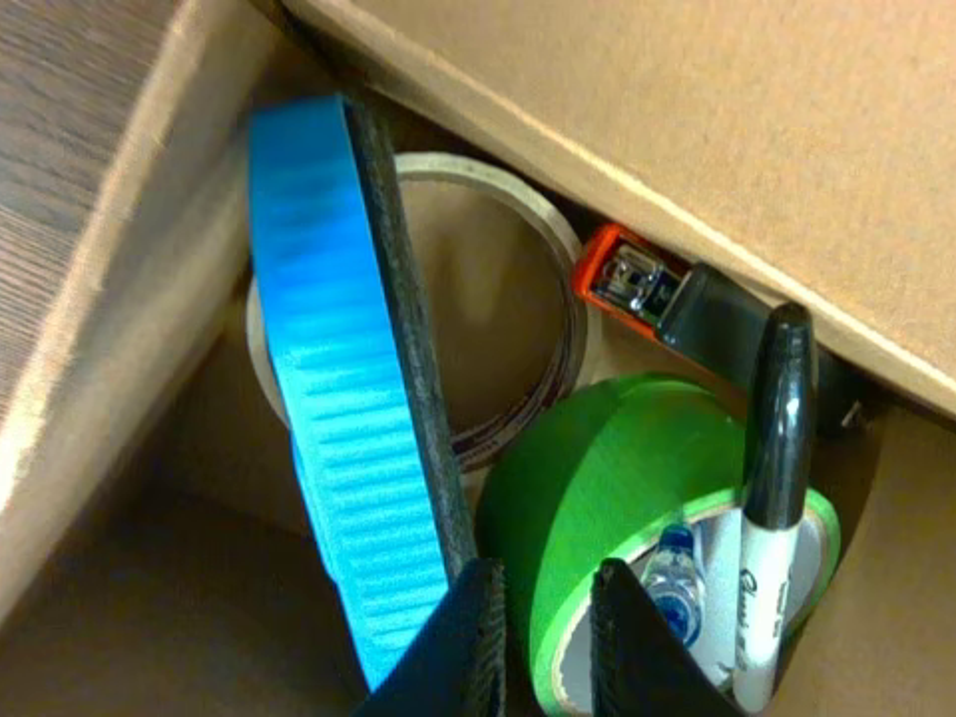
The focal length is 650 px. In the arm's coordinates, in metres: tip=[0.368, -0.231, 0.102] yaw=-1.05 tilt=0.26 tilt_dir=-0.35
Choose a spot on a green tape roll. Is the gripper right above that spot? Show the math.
Green tape roll: at (620, 467)
Spot straight below the gripper: (484, 372)
Gap right in the image ≈ 0.026 m
Gap up in the image ≈ -0.007 m
Image right, in the arm's axes = (cos(yaw), sin(yaw)) = (cos(-1.05), sin(-1.05)) = (0.498, -0.867)
Image up, in the arm's axes = (-sin(yaw), cos(yaw)) = (0.867, 0.498)
Move = gap right × image right + gap up × image up = 0.026 × (0.498, -0.867) + (-0.007) × (0.867, 0.498) = (0.007, -0.026) m
Target = tip + move = (0.368, -0.231) + (0.007, -0.026) = (0.375, -0.257) m
Distance to move = √(0.007² + (-0.026)²) = 0.027 m
Lined up (within 0.02 m)? 0.027 ≥ 0.02, so no
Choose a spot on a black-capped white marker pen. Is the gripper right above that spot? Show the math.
Black-capped white marker pen: at (783, 391)
Spot straight below the gripper: (484, 372)
Gap right in the image ≈ 0.048 m
Gap up in the image ≈ 0.020 m (measured in the arm's xy plane; from this camera angle, the point appears below the landing spot)
Image right, in the arm's axes = (cos(yaw), sin(yaw)) = (cos(-1.05), sin(-1.05)) = (0.498, -0.867)
Image up, in the arm's axes = (-sin(yaw), cos(yaw)) = (0.867, 0.498)
Move = gap right × image right + gap up × image up = 0.048 × (0.498, -0.867) + 0.020 × (0.867, 0.498) = (0.041, -0.032) m
Target = tip + move = (0.368, -0.231) + (0.041, -0.032) = (0.409, -0.263) m
Distance to move = √(0.041² + (-0.032)²) = 0.052 m
Lined up (within 0.02 m)? 0.052 ≥ 0.02, so no
